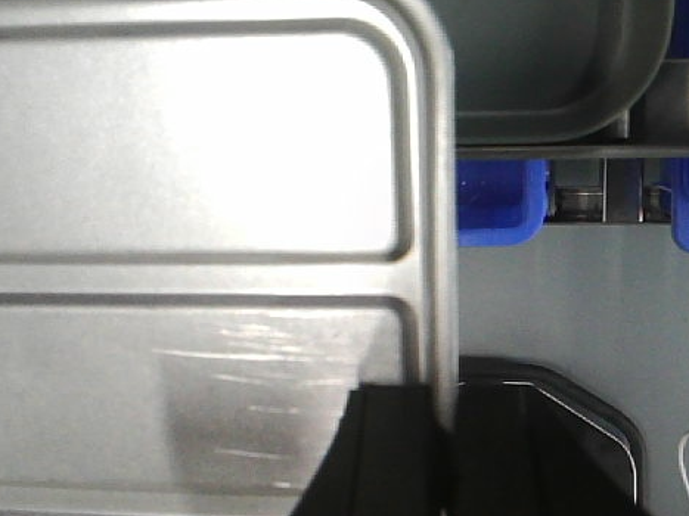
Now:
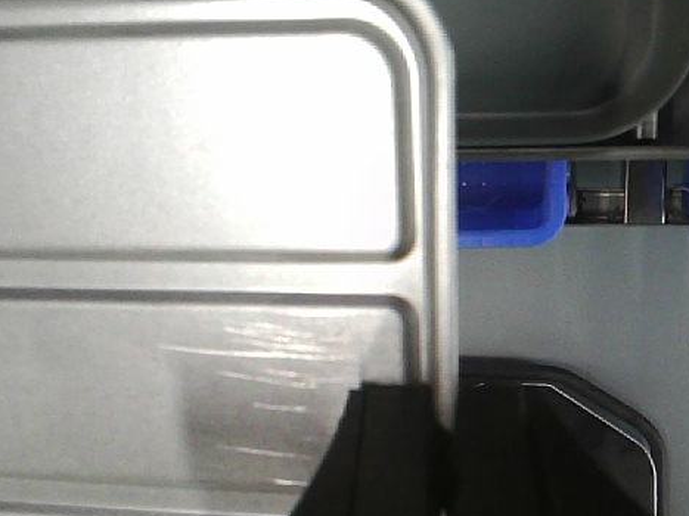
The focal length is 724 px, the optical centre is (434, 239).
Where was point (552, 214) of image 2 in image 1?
[531, 213]
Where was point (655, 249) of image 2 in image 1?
[635, 248]
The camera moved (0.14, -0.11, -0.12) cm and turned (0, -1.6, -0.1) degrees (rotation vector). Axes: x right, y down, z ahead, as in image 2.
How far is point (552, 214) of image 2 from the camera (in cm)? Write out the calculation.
Match in image 1: (531, 213)
Lens distortion: small
With the camera's turn undone = (531, 213) rotated by (0, 1.6, 0.1) degrees = (552, 213)
Parallax in y = 213 - 214 = -1 px, too small to triangulate
Depth by eye ≈ 71.5 cm
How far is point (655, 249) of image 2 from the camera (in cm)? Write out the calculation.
Match in image 1: (635, 248)
Lens distortion: small
With the camera's turn undone = (635, 248) rotated by (0, 1.6, 0.1) degrees = (657, 248)
Parallax in x = 657 - 655 = 2 px, too small to triangulate
Depth by eye ≈ 94.4 cm
